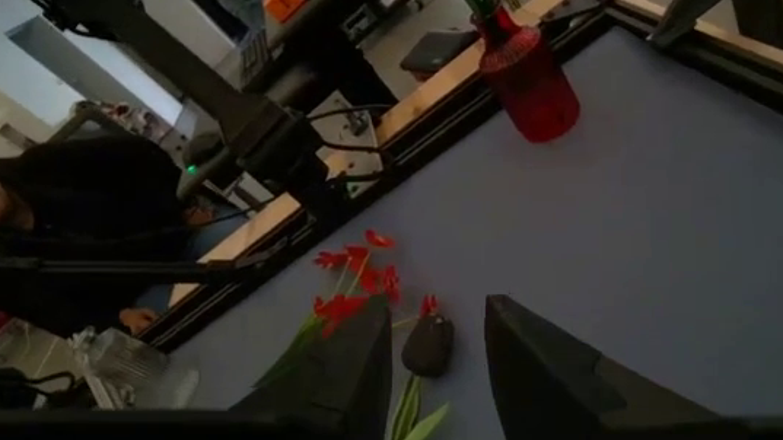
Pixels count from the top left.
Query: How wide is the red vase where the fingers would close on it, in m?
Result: 0.056 m
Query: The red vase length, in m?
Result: 0.120 m
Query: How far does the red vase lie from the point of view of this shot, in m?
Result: 0.392 m
